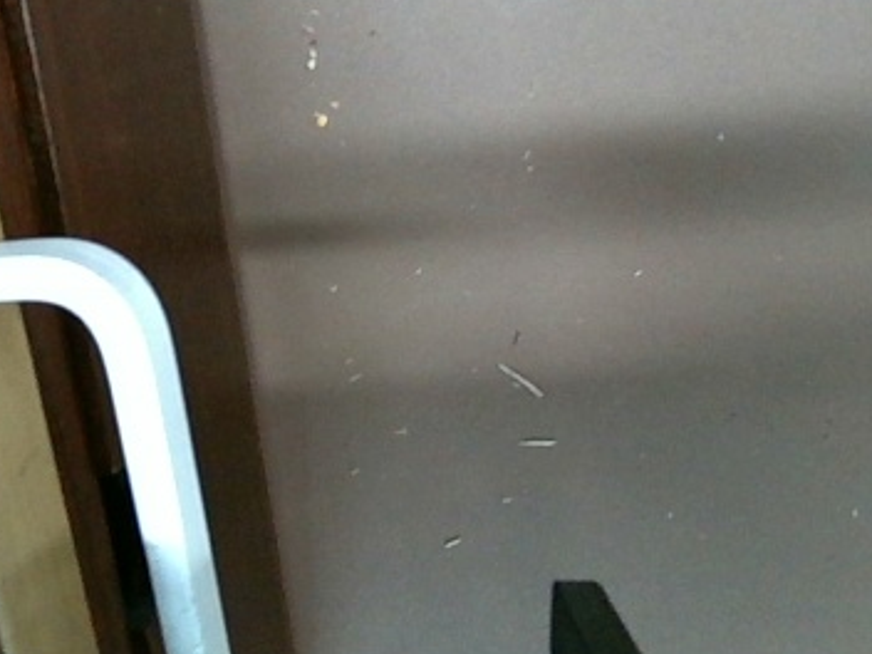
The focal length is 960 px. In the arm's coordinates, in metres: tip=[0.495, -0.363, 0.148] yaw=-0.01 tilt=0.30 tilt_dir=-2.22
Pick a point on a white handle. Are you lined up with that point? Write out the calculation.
White handle: pixel (80, 276)
Spot straight below the gripper: (379, 299)
Error right in the image ≈ -0.027 m
Error up in the image ≈ 0.062 m
Image right, in the arm's axes = (cos(yaw), sin(yaw)) = (cos(-0.01), sin(-0.01)) = (1.000, -0.010)
Image up, in the arm's axes = (-sin(yaw), cos(yaw)) = (0.010, 1.000)
Move = error right × image right + error up × image up = -0.027 × (1.000, -0.010) + 0.062 × (0.010, 1.000) = (-0.026, 0.062) m
New position = tip + move = (0.495, -0.363) + (-0.026, 0.062) = (0.469, -0.301) m
Length of the move = √((-0.026)² + 0.062²) = 0.067 m
Lined up (within 0.02 m)? 0.067 ≥ 0.02, so no
